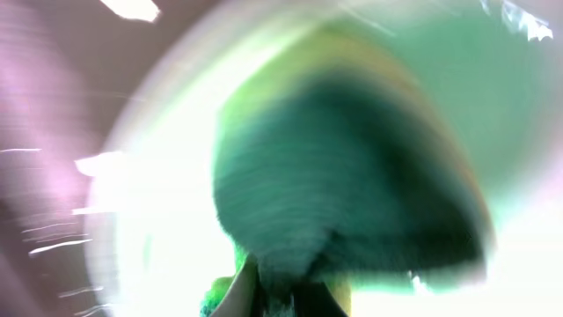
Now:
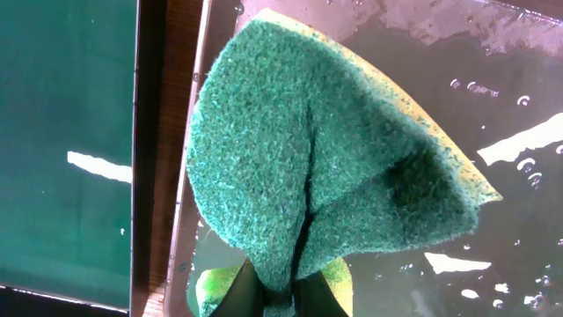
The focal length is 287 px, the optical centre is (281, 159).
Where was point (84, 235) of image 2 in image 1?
out of view
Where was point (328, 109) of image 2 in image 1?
moved
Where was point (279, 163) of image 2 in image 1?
moved
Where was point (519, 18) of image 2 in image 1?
out of view
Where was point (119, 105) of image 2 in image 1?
out of view
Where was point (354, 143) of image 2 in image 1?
moved
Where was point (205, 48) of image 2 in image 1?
out of view
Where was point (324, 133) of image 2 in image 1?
moved
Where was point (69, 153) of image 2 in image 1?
out of view
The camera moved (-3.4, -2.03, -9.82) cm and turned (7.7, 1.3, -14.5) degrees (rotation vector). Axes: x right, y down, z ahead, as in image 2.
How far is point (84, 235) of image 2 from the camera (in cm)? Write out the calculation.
In image 1: out of view, so can't triangulate
Depth by eye ≈ 20.3 cm
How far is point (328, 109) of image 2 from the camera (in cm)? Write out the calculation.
In image 1: it moved, so can't triangulate
Depth by eye ≈ 6.8 cm
